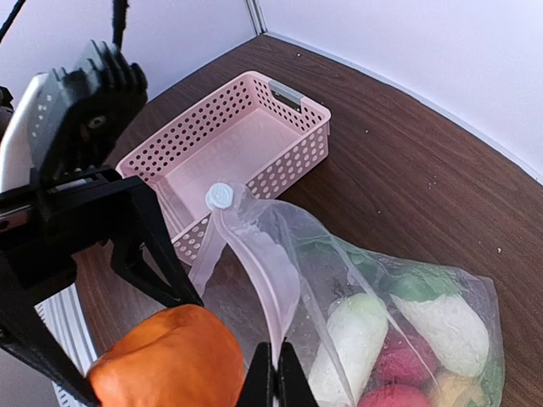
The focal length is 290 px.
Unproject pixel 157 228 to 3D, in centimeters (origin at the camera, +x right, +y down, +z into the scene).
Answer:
(-6.5, 1.5, 15.0)

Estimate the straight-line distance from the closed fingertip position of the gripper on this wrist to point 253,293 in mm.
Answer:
270

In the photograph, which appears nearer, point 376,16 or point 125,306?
point 125,306

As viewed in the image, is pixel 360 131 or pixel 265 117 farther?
pixel 265 117

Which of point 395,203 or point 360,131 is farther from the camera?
point 360,131

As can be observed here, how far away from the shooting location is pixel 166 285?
159mm

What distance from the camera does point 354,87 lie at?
1.720ft

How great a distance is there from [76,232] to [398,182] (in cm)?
39.1

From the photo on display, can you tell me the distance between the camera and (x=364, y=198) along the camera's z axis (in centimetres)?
39.1

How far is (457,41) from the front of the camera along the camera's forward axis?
0.35m

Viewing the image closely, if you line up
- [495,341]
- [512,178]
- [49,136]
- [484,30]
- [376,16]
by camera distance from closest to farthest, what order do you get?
[49,136] → [495,341] → [484,30] → [512,178] → [376,16]

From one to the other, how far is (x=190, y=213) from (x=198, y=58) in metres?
0.52

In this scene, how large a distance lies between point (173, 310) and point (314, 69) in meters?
0.59

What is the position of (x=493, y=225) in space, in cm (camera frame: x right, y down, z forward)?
(30.3, 3.4, 32.1)

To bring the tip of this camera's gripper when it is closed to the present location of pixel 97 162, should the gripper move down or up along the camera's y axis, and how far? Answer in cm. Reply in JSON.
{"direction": "up", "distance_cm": 7.2}

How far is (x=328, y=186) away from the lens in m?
0.41

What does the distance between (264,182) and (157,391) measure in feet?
1.01

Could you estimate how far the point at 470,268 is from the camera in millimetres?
302

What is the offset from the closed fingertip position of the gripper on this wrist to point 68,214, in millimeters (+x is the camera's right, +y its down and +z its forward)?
(-102, -48, 22)

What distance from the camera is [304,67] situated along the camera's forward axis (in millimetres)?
596

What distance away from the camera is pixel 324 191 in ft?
1.35

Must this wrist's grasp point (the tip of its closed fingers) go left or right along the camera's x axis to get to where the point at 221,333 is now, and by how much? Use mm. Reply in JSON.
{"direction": "left", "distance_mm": 25}

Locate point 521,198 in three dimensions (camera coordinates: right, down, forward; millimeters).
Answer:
(374, -4, 327)

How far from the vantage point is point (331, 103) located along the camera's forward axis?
0.51 metres

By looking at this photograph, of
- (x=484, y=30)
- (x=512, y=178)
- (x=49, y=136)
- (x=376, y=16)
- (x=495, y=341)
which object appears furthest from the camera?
(x=376, y=16)

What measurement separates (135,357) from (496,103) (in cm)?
53.8

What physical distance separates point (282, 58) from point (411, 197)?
465 millimetres
